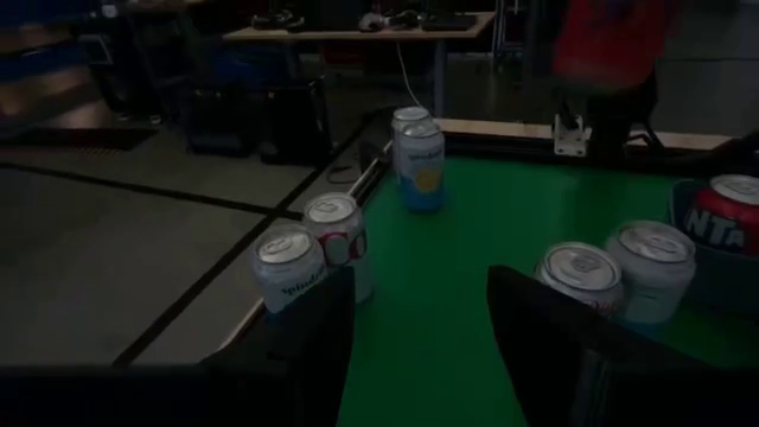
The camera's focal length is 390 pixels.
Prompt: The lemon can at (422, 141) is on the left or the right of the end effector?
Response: right

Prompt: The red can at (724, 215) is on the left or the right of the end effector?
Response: right

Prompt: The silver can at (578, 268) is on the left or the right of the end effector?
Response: right

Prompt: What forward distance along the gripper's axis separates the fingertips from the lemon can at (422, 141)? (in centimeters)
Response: 43

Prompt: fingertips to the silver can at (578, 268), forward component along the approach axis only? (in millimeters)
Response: 165

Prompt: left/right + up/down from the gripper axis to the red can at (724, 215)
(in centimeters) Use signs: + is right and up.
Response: [30, -6]

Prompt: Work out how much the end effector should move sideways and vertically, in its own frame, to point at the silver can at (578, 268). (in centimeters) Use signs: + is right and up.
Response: [14, -8]

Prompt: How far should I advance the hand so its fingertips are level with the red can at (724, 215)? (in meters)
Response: 0.24

